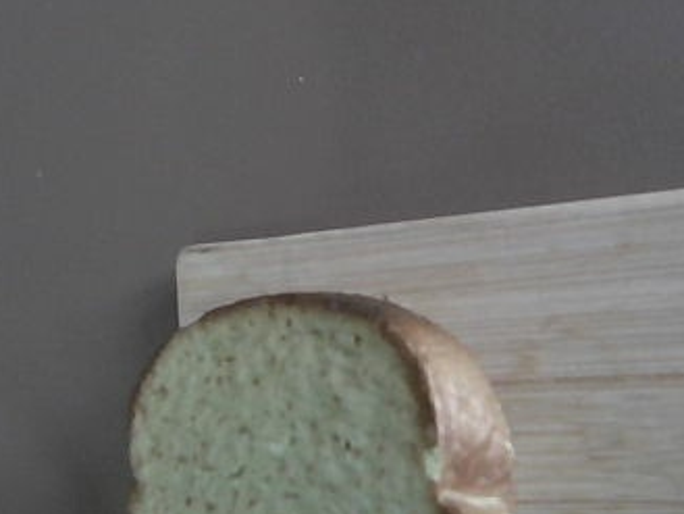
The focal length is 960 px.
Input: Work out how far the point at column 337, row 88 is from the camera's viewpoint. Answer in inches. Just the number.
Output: 9.9
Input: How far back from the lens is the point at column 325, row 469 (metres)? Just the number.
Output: 0.157
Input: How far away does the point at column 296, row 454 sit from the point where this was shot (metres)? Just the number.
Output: 0.161
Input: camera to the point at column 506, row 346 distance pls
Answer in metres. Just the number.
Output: 0.213
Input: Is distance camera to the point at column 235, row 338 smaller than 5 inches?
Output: Nope.
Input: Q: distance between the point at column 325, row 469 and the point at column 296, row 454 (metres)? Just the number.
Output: 0.006
